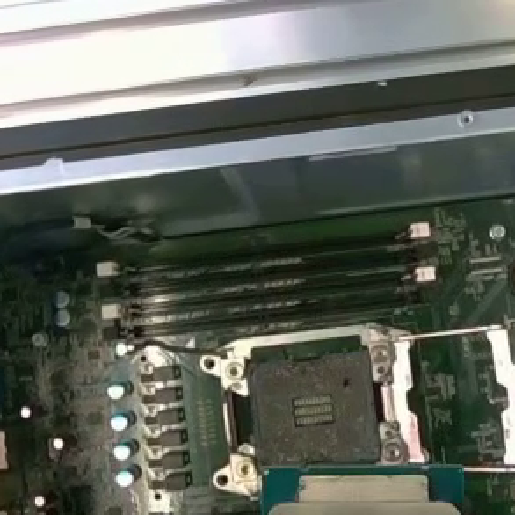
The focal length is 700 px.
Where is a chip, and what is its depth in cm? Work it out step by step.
Pixel: (313, 408)
Opposite edges: (253, 418), (375, 405)
Size in pixels = sqrt((375 - 253)^2 + (418 - 405)^2) = 123 px
Actual size ≈ 5.8 cm
Distance = focal length * actual size / size in pixels = 700 * 5.8 / 123 = 33.0 cm
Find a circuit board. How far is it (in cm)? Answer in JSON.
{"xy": [67, 373], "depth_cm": 33.8}
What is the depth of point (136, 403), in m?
0.335
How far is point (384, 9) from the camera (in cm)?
36.7
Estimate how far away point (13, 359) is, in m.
0.339
